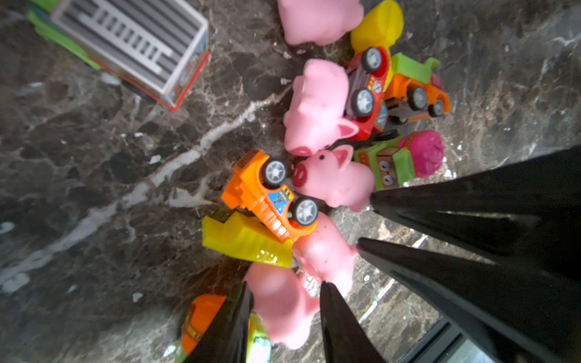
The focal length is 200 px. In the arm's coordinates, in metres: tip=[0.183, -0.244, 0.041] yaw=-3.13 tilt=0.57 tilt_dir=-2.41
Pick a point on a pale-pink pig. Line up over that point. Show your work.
Pale-pink pig: pixel (323, 253)
Going straight down, the gripper lands at: (280, 284)
Error right in the picture ≈ 0.023 m
Error up in the picture ≈ 0.011 m
Picture right, in the arm's axes = (cos(yaw), sin(yaw)) = (cos(-3.13), sin(-3.13)) = (-1.000, -0.012)
Picture up, in the arm's axes = (-sin(yaw), cos(yaw)) = (0.012, -1.000)
Move = error right * picture right + error up * picture up = 0.023 * (-1.000, -0.012) + 0.011 * (0.012, -1.000) = (-0.023, -0.011) m
Goal = tip + move = (0.183, -0.244) + (-0.023, -0.011) = (0.160, -0.255) m
Distance to move = sqrt((-0.023)^2 + (-0.011)^2) = 0.025 m
Already lined up (within 0.02 m)? 0.025 >= 0.02, so no
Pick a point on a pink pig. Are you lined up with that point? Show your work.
Pink pig: pixel (315, 122)
Going straight down, the gripper lands at: (280, 284)
Error right in the picture ≈ 0.016 m
Error up in the picture ≈ 0.073 m
Picture right, in the arm's axes = (cos(yaw), sin(yaw)) = (cos(-3.13), sin(-3.13)) = (-1.000, -0.012)
Picture up, in the arm's axes = (-sin(yaw), cos(yaw)) = (0.012, -1.000)
Move = error right * picture right + error up * picture up = 0.016 * (-1.000, -0.012) + 0.073 * (0.012, -1.000) = (-0.015, -0.073) m
Goal = tip + move = (0.183, -0.244) + (-0.015, -0.073) = (0.168, -0.317) m
Distance to move = sqrt((-0.015)^2 + (-0.073)^2) = 0.075 m
Lined up (within 0.02 m)? 0.075 >= 0.02, so no
